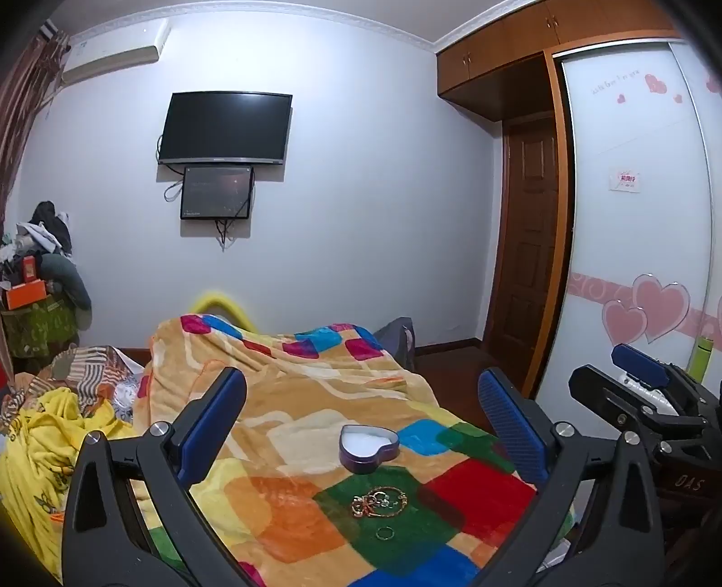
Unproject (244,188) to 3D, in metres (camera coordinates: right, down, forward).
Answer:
(-0.618, -0.556, 1.315)

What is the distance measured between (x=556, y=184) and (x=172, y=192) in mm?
2464

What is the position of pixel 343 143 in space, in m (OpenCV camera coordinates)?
(-0.106, -0.914, 1.533)

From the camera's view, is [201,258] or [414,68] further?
[414,68]

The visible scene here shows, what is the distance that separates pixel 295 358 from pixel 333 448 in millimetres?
485

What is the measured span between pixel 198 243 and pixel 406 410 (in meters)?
1.381

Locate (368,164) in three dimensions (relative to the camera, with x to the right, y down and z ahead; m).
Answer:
(0.045, -0.811, 1.625)

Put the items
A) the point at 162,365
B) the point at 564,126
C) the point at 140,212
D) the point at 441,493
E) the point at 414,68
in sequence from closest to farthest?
the point at 441,493 < the point at 162,365 < the point at 564,126 < the point at 140,212 < the point at 414,68

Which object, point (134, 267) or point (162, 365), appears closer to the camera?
point (162, 365)

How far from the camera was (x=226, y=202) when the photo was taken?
4.238 ft

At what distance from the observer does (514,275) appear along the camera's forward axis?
198.1cm

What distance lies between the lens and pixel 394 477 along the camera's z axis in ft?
1.153

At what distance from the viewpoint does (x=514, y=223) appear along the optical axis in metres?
1.945

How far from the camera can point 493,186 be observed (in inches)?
82.28

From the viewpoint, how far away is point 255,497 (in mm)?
256

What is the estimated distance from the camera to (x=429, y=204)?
1871 mm

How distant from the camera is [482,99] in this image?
158.9cm

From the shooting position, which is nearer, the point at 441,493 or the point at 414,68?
the point at 441,493

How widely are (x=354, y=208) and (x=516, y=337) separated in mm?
1572

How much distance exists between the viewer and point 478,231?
2.119 m

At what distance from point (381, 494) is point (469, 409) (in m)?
1.372

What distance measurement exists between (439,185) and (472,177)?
1.242 ft

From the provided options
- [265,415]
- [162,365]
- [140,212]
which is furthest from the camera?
[140,212]
